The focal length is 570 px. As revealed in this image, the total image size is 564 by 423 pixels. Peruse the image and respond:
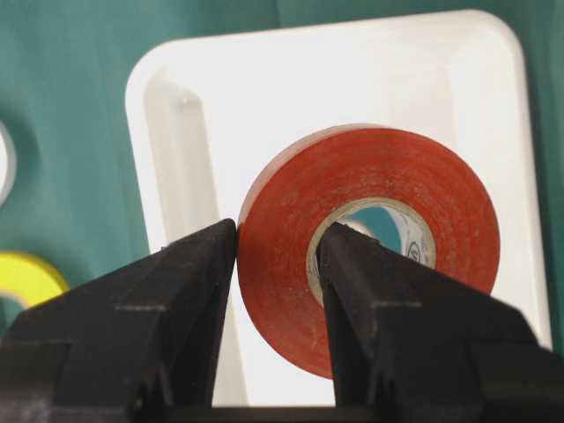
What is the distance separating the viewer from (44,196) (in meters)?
0.325

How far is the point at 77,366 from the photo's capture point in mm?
79

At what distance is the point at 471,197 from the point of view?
153 mm

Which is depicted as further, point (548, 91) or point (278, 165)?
point (548, 91)

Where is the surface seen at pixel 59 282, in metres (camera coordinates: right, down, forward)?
(-0.122, 0.035, 0.319)

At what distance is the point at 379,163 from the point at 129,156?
0.706ft

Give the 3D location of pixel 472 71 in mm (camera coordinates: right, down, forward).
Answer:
(117, -89, 344)

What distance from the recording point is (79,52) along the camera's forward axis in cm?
32.2

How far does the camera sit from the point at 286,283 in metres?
0.151

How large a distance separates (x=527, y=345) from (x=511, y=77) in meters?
0.290

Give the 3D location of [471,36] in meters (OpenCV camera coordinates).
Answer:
(0.110, -0.104, 0.326)

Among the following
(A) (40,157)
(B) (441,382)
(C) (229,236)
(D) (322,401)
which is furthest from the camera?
(D) (322,401)

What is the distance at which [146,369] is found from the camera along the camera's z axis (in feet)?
0.262

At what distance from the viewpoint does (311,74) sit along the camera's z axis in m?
0.343

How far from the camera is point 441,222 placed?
0.154m

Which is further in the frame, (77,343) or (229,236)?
(229,236)

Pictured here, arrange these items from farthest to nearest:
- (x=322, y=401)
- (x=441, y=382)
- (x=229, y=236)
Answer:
(x=322, y=401)
(x=229, y=236)
(x=441, y=382)

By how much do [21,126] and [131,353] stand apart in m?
0.277

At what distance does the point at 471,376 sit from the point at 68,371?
55 mm

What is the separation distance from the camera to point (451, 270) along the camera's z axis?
158mm

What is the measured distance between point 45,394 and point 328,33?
265 millimetres

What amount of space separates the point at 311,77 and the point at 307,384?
0.619 feet

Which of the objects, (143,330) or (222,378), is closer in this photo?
(143,330)
